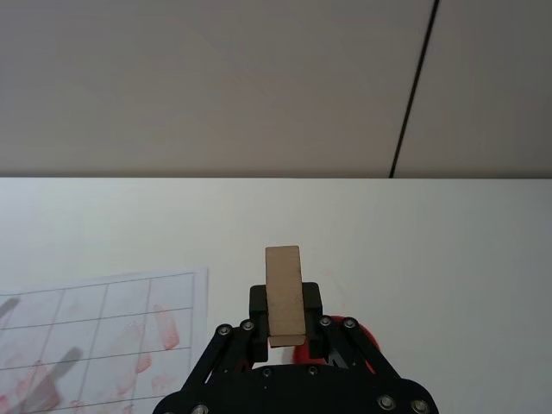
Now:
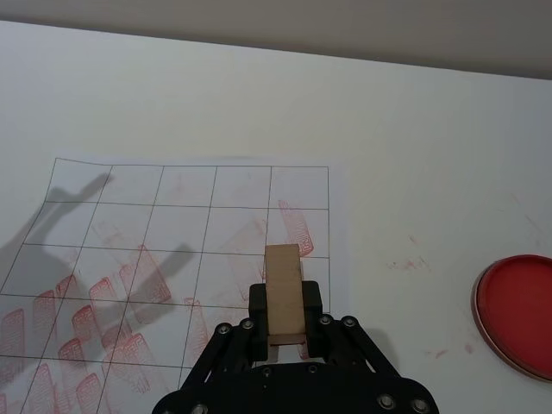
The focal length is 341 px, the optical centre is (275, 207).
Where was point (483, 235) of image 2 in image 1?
hidden
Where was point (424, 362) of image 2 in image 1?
out of view
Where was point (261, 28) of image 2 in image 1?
[151, 168]
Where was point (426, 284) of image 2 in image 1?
hidden
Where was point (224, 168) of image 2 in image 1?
[113, 285]
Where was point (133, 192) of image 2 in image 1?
[36, 315]
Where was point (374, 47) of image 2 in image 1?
[237, 174]
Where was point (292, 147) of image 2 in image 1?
[167, 261]
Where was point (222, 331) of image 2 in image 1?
on the gripper
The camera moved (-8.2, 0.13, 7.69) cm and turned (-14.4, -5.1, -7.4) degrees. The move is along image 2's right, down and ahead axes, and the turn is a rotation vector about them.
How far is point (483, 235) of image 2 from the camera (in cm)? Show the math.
Same point in image 1: hidden, so can't triangulate
Depth by eye ≈ 20.1 cm
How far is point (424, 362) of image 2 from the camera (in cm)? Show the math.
Same point in image 1: out of view, so can't triangulate
Depth by eye ≈ 18.0 cm
